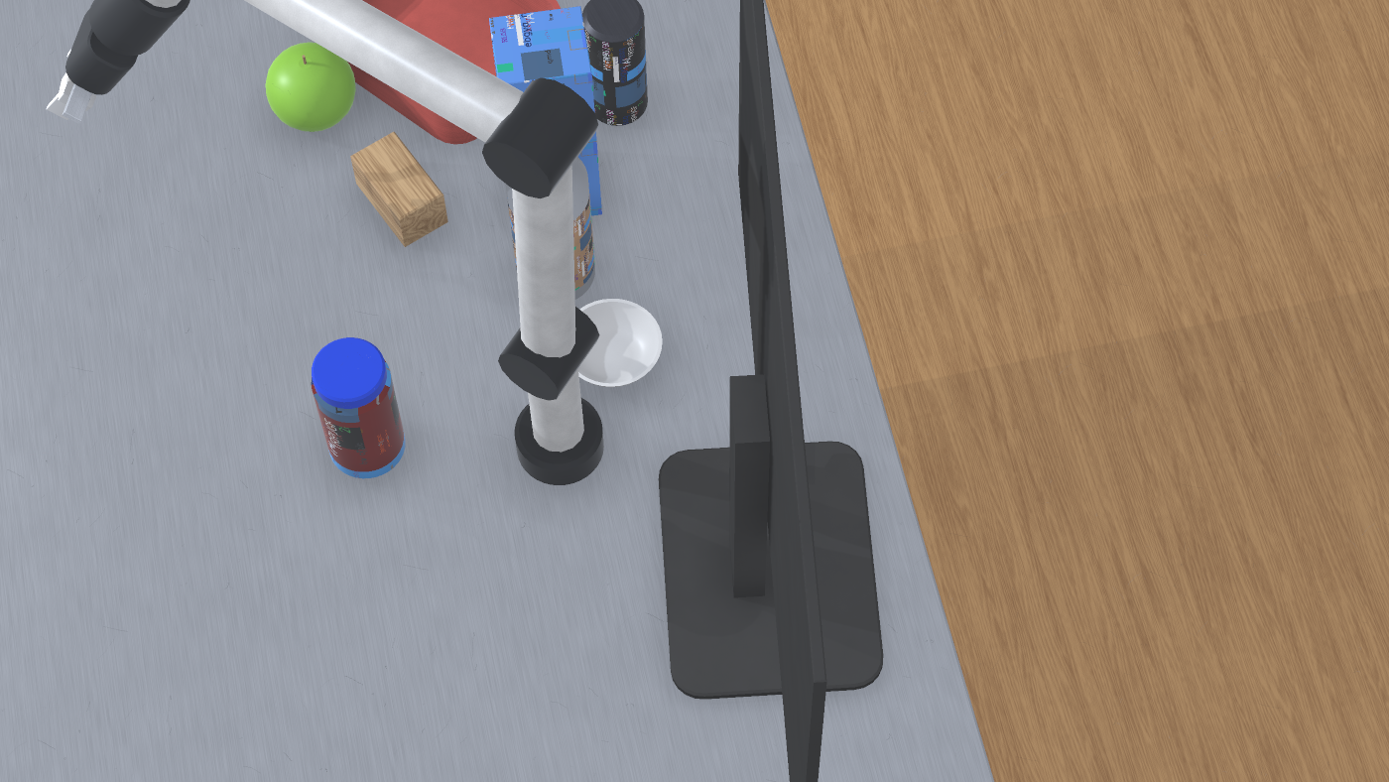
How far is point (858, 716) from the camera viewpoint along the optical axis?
212.6 cm

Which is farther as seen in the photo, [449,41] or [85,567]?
[449,41]

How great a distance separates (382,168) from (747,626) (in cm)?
52.0

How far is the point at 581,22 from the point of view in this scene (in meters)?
2.188

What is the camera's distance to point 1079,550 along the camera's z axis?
3090mm

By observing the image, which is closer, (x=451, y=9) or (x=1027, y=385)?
(x=451, y=9)

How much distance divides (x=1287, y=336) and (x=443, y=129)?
50.08 inches

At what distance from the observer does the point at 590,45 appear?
7.544ft

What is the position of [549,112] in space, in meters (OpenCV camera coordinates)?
(-0.097, -0.187, 1.802)

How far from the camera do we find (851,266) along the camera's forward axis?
3274mm

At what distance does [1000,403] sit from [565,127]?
146.2cm

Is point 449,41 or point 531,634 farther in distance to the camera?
point 449,41

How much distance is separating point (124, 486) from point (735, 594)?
51.7 cm

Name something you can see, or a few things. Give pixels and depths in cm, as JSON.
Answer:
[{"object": "block", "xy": [399, 189], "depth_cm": 231.1}, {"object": "bowl", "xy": [620, 343], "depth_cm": 228.5}]

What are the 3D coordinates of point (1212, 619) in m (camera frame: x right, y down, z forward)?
(0.587, 0.259, 3.047)

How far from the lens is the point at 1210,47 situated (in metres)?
3.425

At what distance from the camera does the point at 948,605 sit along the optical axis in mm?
3058

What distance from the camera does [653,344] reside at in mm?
2270
